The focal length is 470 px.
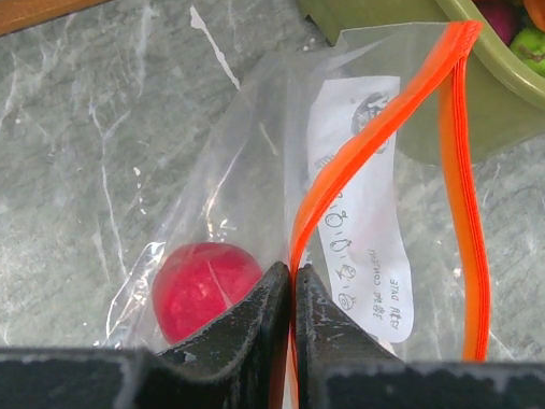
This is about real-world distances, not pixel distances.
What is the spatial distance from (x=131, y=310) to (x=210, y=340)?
0.857ft

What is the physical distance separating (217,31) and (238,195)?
0.139 m

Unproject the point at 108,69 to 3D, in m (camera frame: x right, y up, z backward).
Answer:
(-0.124, 0.103, -0.367)

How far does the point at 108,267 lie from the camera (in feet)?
1.093

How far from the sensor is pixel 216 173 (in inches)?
14.17

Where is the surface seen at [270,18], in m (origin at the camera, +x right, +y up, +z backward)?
(-0.001, 0.157, -0.398)

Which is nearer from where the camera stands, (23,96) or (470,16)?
(470,16)

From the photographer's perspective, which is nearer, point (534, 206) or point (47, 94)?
point (47, 94)

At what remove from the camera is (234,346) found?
82mm

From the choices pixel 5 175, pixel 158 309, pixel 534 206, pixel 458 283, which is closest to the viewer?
pixel 158 309

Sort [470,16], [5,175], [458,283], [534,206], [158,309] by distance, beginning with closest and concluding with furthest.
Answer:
[470,16], [158,309], [5,175], [458,283], [534,206]

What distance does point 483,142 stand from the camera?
300mm

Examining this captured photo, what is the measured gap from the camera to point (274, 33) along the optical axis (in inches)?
15.58

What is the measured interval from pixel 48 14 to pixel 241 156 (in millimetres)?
171

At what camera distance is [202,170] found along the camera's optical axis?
359 millimetres

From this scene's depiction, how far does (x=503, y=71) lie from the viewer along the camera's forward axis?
0.222 m

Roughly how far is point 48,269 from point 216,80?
0.186 metres

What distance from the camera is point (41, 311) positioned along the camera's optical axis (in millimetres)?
320

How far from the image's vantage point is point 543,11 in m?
0.312

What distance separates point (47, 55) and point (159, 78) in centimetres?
8.2

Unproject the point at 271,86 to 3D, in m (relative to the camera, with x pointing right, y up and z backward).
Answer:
(0.000, 0.096, -0.382)

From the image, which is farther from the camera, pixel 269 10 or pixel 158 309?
pixel 269 10

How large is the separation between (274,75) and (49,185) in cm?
18.8
